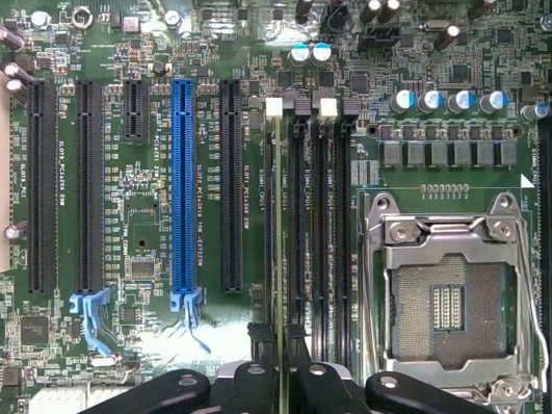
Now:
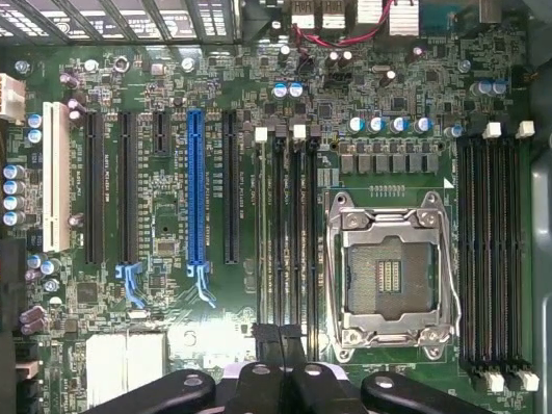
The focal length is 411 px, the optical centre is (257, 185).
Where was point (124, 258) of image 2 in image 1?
[83, 284]
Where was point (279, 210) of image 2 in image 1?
[298, 218]
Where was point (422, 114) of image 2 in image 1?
[492, 88]
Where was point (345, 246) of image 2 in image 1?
[389, 267]
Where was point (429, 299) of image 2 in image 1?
[503, 339]
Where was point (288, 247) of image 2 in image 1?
[310, 267]
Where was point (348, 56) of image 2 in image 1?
[394, 5]
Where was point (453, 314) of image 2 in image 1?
[537, 361]
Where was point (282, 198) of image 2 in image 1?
[302, 201]
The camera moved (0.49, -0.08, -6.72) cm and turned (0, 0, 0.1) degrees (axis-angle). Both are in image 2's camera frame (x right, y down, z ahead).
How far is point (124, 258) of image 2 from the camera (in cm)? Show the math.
Same point in image 1: (83, 284)
Lens distortion: small
With the camera's turn undone = (83, 284) rotated by (0, 0, -0.1) degrees = (83, 284)
Parallax in x = 83 - 124 = -41 px
Pixels from centre = 83 - 257 = -174 px
Depth = (focal length · move right - pixels from centre · move ahead) / parallax = (411 · 0.49 - (-174) · (-6.72)) / (-41) = (201.39 - 1169.28) / (-41) = -967.89 / (-41) = 23.6 cm
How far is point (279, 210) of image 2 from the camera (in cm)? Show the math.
Same point in image 1: (298, 218)
Lens distortion: small
With the camera's turn undone = (298, 218) rotated by (0, 0, -0.1) degrees = (298, 218)
Parallax in x = 298 - 279 = 19 px
Pixels from centre = 298 - 257 = 41 px
Depth = (focal length · move right - pixels from centre · move ahead) / parallax = (411 · 0.49 - 41 · (-6.72)) / 19 = (201.39 - (-275.52)) / 19 = 476.91 / 19 = 25.1 cm
